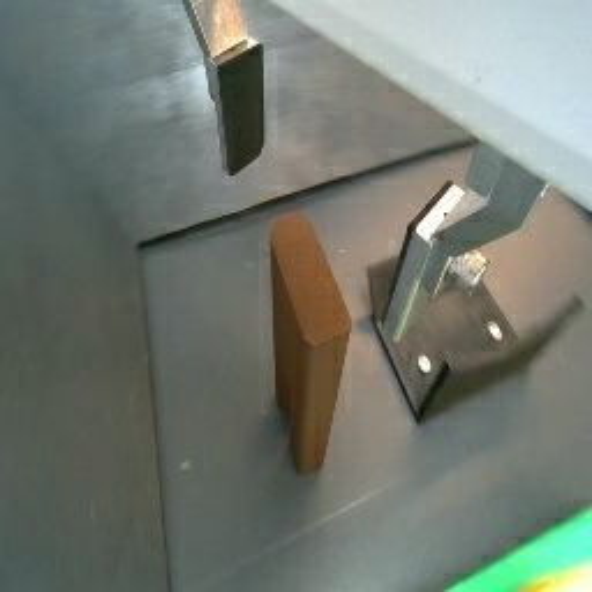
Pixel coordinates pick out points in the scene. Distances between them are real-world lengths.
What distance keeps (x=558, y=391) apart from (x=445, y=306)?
10.8cm

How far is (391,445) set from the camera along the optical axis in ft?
0.963

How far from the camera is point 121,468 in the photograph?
25.3cm

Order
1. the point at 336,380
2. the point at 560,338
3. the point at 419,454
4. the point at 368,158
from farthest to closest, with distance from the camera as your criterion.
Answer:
the point at 368,158, the point at 560,338, the point at 419,454, the point at 336,380

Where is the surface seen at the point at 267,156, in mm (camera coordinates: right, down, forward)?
(-25, -118, 399)

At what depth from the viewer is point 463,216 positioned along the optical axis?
0.303 ft

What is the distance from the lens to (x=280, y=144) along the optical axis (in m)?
0.402

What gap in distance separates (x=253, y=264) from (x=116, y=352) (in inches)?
5.71

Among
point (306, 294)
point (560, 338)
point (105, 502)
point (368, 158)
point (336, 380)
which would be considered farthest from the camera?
point (368, 158)

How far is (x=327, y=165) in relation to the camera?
0.417 metres

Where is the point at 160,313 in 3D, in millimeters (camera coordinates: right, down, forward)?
(-124, 11, 348)

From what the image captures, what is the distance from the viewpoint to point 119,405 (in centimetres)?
27.4

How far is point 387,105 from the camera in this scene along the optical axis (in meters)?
0.428

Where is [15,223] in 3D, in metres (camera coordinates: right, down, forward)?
(-0.210, -0.043, 0.275)

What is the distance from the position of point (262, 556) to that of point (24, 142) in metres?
0.330

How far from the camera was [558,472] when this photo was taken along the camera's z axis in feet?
0.933

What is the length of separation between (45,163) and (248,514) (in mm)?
293

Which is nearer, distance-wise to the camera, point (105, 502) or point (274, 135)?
point (105, 502)

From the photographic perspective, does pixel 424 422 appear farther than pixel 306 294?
Yes

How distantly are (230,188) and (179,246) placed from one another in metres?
0.072

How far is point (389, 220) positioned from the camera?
40.6 cm

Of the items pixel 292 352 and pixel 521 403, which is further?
pixel 521 403

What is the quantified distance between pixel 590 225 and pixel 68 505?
0.534 m
